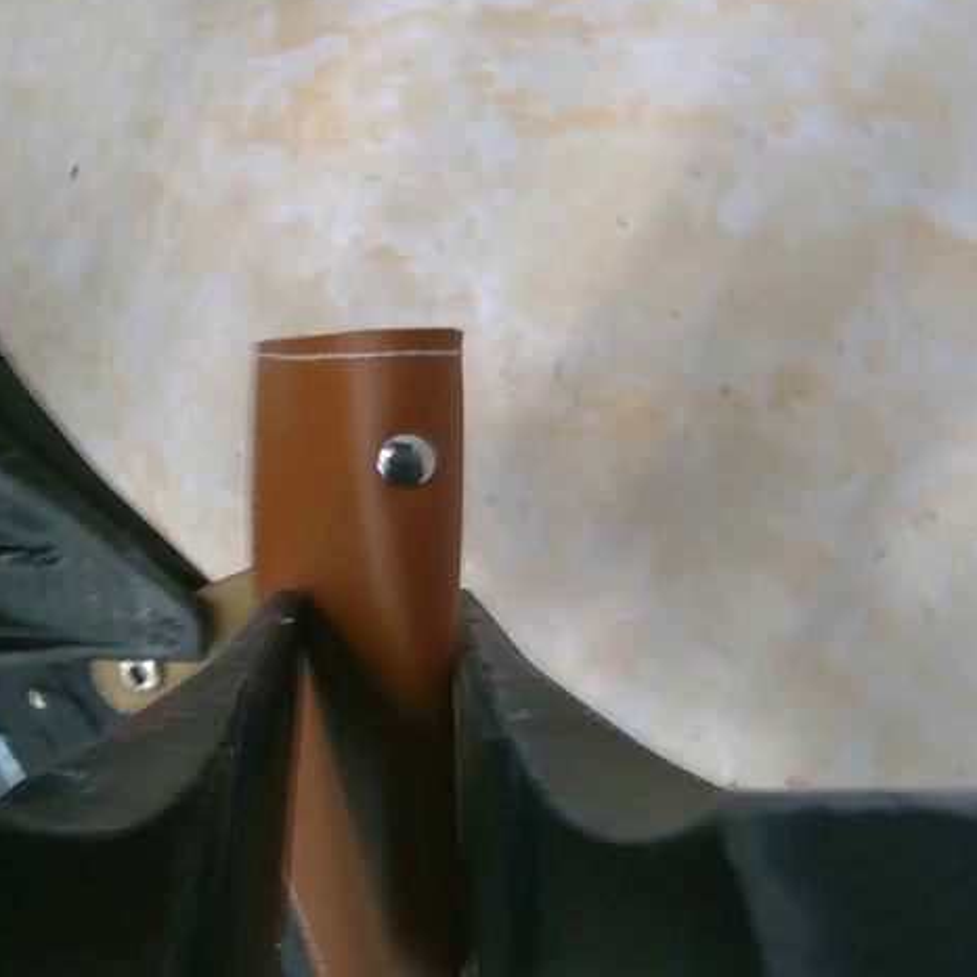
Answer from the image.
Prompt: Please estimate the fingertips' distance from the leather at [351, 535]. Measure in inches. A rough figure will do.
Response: around 1 inch

